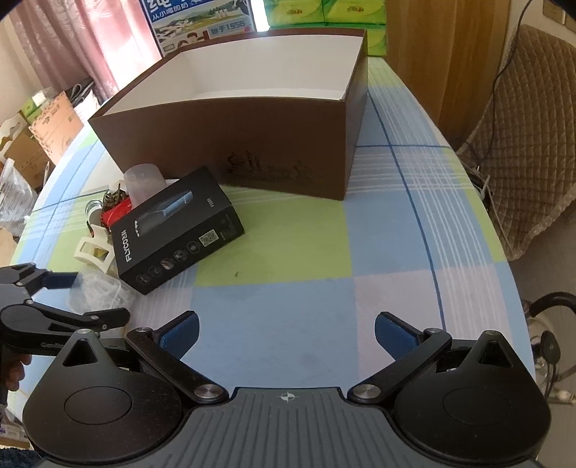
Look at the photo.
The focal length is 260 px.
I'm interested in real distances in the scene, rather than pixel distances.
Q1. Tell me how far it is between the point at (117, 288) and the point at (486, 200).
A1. 81.8 centimeters.

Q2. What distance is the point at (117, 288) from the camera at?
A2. 23.1 centimeters.

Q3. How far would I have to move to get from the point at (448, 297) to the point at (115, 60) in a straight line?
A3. 188.5 centimeters.

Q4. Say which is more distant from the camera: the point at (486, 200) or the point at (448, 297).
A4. The point at (486, 200).

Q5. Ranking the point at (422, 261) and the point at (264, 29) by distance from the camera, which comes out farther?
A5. The point at (264, 29).

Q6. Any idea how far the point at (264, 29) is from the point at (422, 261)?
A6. 59.7 centimeters.

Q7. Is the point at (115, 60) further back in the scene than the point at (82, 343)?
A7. Yes.

